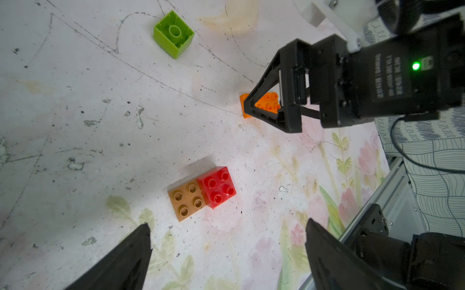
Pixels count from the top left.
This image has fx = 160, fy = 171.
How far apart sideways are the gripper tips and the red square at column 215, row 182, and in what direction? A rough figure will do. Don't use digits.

Left fourteen millimetres.

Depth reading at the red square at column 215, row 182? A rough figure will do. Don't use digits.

One hundred sixty-nine millimetres.

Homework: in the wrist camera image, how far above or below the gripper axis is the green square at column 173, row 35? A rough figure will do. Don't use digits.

Up one hundred four millimetres.

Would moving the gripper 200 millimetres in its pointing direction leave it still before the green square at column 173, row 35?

No.

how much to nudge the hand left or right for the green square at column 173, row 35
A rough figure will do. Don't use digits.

Left sixty-one millimetres.

